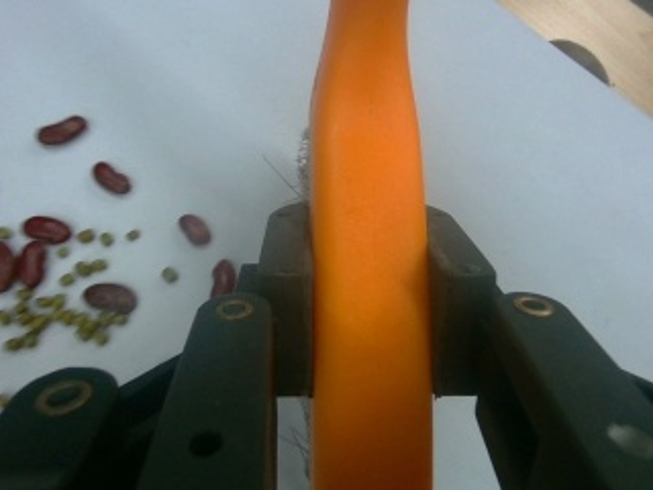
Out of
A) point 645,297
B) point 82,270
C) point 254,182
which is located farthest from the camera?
point 645,297

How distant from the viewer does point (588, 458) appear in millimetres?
45

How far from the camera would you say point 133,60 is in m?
0.180

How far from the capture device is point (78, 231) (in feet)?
0.515

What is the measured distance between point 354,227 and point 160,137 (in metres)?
0.132

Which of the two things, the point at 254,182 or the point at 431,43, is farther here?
the point at 431,43

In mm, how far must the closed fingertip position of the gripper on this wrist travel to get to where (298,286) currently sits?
44

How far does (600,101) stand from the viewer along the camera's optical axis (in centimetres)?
23.3

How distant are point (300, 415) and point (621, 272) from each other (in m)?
0.160

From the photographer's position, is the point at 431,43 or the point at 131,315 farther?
the point at 431,43

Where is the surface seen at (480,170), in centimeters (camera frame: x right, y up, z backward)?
(7.0, 3.4, -20.3)

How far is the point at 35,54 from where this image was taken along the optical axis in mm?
172

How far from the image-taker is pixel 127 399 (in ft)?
0.213

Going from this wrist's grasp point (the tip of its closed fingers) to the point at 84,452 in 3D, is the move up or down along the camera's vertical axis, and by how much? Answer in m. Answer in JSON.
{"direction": "down", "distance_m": 0.018}

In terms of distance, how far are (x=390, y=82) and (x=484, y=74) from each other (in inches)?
6.82

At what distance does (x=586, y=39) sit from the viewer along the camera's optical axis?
264mm

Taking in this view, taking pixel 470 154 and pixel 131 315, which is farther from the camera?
pixel 470 154

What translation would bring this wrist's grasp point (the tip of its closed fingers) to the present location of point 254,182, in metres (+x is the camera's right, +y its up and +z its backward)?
(-0.037, 0.031, -0.065)

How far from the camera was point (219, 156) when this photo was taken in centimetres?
17.7

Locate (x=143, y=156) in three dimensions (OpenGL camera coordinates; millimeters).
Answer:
(-70, 34, -170)

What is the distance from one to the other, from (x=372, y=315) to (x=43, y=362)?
127mm

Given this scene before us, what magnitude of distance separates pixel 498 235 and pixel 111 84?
0.569ft

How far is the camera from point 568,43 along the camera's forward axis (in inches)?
10.19

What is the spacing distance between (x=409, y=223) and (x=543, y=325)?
2.5 centimetres

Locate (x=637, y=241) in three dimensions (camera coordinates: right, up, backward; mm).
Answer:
(149, 1, -212)

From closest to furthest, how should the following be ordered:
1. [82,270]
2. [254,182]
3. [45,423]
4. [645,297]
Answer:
1. [45,423]
2. [82,270]
3. [254,182]
4. [645,297]

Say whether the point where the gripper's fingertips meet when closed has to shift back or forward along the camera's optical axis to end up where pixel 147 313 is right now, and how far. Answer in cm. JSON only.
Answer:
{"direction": "forward", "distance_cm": 4.2}
